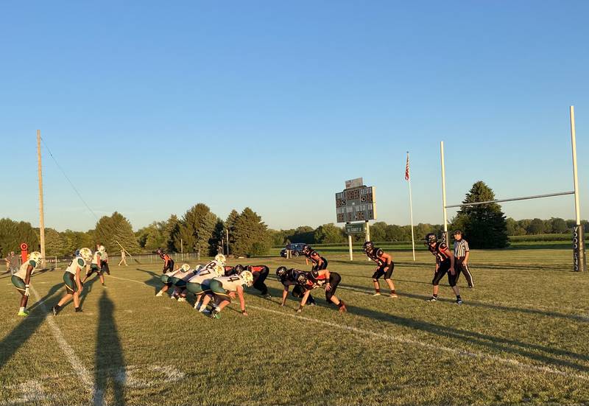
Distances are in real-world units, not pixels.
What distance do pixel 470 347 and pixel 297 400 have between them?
3389 mm

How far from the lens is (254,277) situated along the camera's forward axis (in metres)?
13.8

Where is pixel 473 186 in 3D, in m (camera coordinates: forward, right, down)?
(70.25, 27.11, -2.45)

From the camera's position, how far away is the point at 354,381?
5.60 meters

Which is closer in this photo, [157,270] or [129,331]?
[129,331]

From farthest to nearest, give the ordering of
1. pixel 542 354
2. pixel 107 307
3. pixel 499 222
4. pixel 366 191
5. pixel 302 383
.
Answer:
pixel 499 222 > pixel 366 191 > pixel 107 307 > pixel 542 354 > pixel 302 383

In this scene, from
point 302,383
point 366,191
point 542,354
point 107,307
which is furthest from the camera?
point 366,191

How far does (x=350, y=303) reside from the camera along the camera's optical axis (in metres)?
12.3

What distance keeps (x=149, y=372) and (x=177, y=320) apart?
4.49m

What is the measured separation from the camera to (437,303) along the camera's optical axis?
11.8 metres

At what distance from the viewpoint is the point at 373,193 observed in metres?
31.1

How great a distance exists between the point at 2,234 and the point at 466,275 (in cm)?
8377

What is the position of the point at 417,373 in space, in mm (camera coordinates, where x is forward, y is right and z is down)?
(5820, 1536, 2131)

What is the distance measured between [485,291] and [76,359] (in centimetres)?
1141

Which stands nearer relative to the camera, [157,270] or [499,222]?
[157,270]

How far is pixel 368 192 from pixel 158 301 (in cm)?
1981

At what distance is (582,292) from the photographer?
13.2 m

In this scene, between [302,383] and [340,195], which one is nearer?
[302,383]

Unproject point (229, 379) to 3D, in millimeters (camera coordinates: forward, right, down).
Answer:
(5852, -821, 2217)

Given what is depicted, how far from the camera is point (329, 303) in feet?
40.5

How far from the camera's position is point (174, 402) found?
5.05 m

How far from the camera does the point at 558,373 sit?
566 cm

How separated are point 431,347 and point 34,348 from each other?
6651 millimetres
